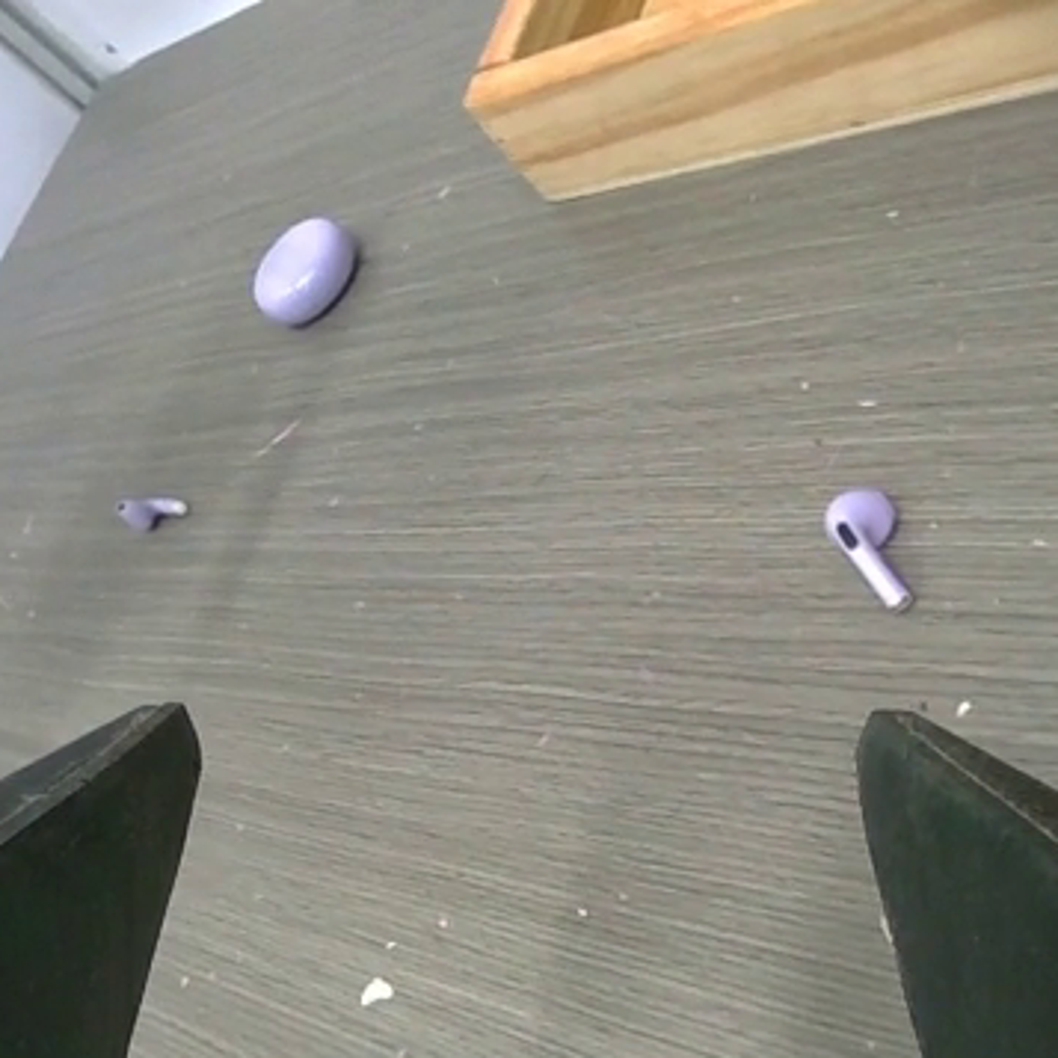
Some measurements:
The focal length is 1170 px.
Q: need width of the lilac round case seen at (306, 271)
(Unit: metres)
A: About 0.048 m.
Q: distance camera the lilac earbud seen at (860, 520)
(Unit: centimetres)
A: Somewhere near 27.6 cm.
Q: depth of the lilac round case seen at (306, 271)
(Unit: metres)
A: Approximately 0.482 m.
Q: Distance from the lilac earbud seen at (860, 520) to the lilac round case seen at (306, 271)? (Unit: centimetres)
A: Just about 29.3 cm.
